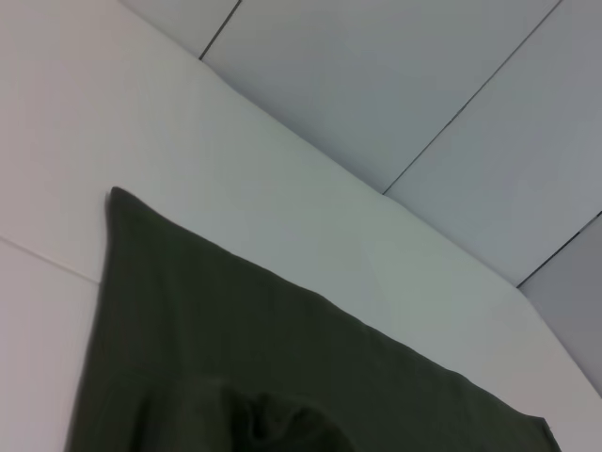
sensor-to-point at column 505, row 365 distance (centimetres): 69
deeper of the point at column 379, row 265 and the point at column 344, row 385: point at column 379, row 265
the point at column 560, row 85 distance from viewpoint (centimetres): 93
